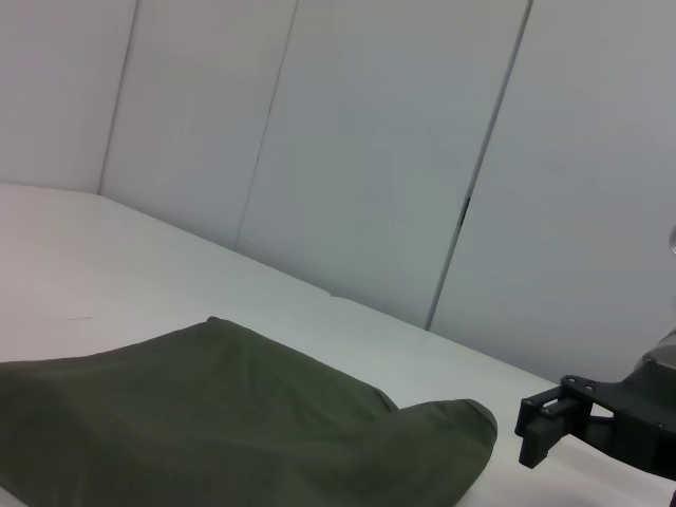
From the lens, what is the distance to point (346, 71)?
1.002 metres

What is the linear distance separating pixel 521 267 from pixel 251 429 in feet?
1.952

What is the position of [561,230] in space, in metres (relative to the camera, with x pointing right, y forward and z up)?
(0.303, 0.853, 0.036)

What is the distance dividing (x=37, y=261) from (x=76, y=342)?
0.237 meters

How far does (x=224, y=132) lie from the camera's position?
43.98 inches

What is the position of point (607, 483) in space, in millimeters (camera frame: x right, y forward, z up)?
(232, 545, -189)

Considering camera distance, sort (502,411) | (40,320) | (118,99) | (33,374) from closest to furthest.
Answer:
(33,374), (40,320), (502,411), (118,99)

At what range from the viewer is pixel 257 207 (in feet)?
3.572

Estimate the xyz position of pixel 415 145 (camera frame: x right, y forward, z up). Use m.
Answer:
(0.125, 0.949, 0.166)

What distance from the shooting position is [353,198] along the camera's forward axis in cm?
100.0

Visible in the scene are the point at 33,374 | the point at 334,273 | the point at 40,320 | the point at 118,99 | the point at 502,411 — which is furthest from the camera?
the point at 118,99

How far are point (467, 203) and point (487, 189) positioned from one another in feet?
0.111

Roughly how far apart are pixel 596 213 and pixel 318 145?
0.429 meters

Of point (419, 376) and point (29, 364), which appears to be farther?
point (419, 376)

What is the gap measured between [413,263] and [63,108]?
670mm

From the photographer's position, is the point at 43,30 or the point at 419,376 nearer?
the point at 419,376

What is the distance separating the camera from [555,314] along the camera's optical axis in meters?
0.858

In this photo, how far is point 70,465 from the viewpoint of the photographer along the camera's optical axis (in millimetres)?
320

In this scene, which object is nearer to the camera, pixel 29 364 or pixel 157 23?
pixel 29 364

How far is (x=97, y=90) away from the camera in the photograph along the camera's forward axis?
1.177m

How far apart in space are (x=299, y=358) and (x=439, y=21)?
0.643 m

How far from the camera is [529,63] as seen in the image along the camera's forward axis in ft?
2.855

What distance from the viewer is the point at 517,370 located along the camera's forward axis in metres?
0.838
